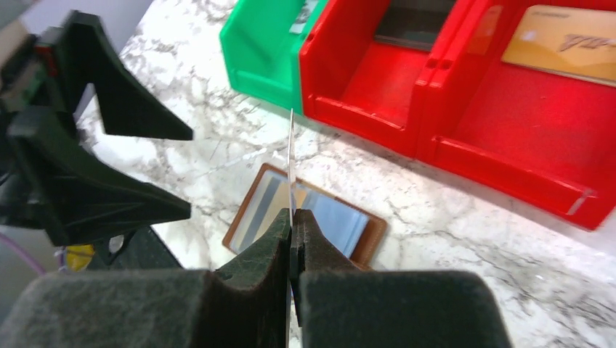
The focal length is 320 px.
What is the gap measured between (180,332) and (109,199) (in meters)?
0.208

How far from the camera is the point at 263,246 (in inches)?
3.76

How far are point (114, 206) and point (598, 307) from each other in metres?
0.319

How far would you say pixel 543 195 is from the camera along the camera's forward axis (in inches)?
7.83

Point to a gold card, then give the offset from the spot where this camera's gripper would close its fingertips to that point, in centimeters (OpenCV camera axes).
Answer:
(566, 43), offset (20.7, -12.2, 9.3)

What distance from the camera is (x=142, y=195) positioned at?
20.9 cm

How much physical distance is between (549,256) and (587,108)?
113mm

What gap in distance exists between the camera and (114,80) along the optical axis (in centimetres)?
24.7

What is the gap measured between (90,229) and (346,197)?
0.674 feet

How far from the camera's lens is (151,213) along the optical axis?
0.737ft

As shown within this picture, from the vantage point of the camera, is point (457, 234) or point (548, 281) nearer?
point (548, 281)

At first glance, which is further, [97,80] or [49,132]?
[97,80]

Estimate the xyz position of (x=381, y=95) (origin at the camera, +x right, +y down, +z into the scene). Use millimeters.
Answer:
(71, -80, 312)

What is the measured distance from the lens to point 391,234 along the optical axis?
0.893 feet

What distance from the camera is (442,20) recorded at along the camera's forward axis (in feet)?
0.970

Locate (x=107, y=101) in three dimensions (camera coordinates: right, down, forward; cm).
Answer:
(-16.8, -6.2, 25.8)

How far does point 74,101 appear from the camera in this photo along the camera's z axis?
0.723 ft

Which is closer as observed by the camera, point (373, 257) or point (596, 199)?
point (596, 199)
